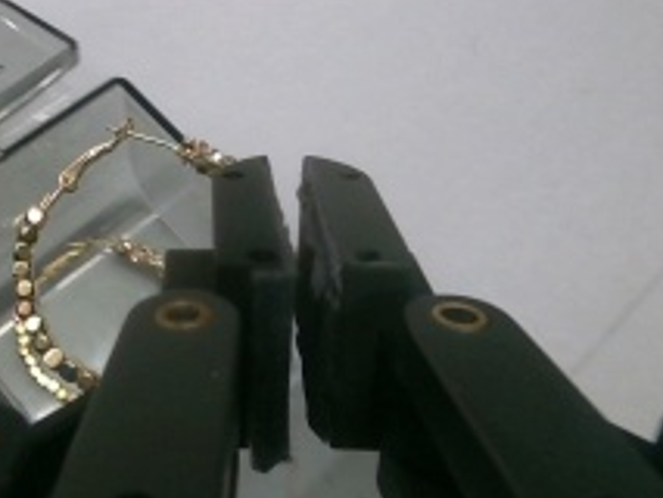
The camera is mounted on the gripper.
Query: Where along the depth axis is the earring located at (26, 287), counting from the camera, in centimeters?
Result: 15.6
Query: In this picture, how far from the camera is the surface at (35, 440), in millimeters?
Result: 62
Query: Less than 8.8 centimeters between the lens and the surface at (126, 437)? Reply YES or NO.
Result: YES
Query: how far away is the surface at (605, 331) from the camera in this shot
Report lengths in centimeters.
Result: 19.4
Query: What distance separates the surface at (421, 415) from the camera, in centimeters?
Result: 7.4
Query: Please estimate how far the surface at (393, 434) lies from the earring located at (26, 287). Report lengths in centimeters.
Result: 10.9
